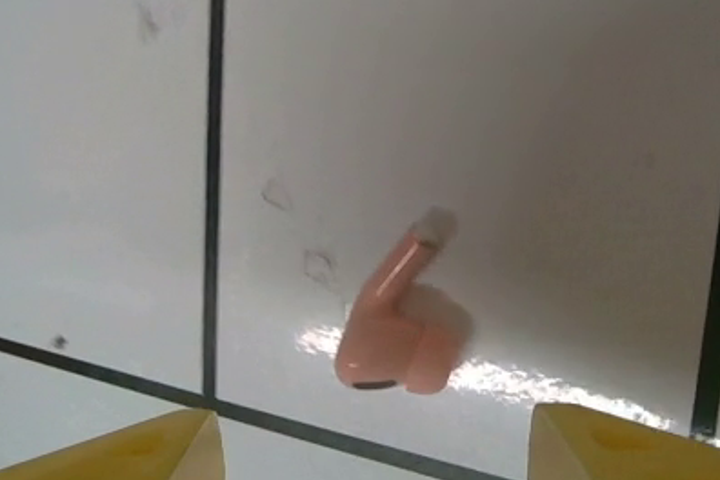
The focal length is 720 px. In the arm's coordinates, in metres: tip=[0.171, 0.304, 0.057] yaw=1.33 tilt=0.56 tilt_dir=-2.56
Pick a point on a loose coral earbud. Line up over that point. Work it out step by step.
Loose coral earbud: pixel (388, 326)
Where the gripper would land: (477, 338)
Offset right in the picture ~ -0.018 m
Offset up in the picture ~ 0.002 m
Picture right, in the arm's axes = (cos(yaw), sin(yaw)) = (cos(1.33), sin(1.33)) = (0.238, 0.971)
Picture up, in the arm's axes = (-sin(yaw), cos(yaw)) = (-0.971, 0.238)
Move = offset right * picture right + offset up * picture up = -0.018 * (0.238, 0.971) + 0.002 * (-0.971, 0.238) = (-0.006, -0.017) m
Goal = tip + move = (0.171, 0.304) + (-0.006, -0.017) = (0.165, 0.287) m
Length of the move = sqrt((-0.006)**2 + (-0.017)**2) = 0.018 m
Lined up before the move (within 0.02 m)? 0.018 < 0.02, so yes
